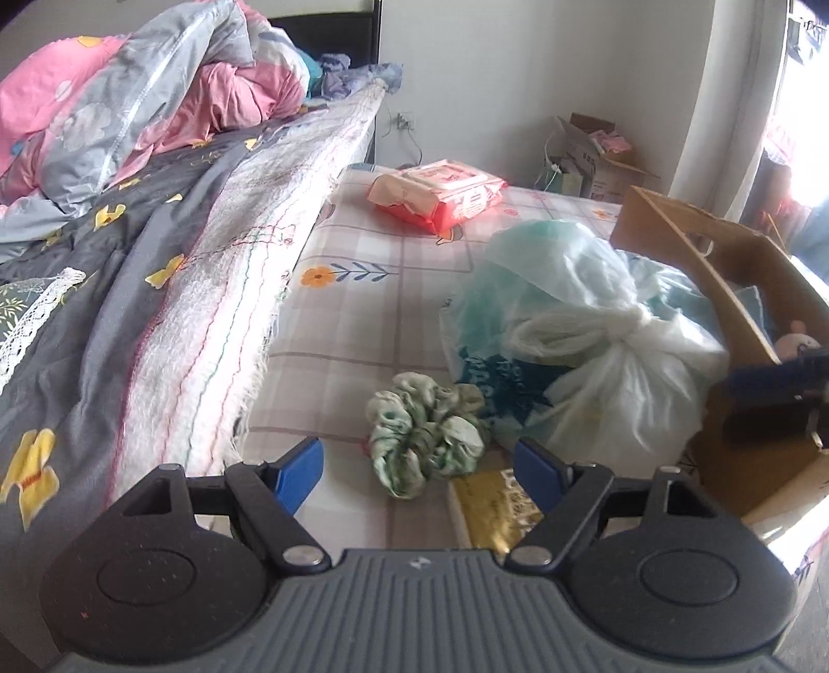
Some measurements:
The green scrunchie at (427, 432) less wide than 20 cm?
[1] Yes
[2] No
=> 1
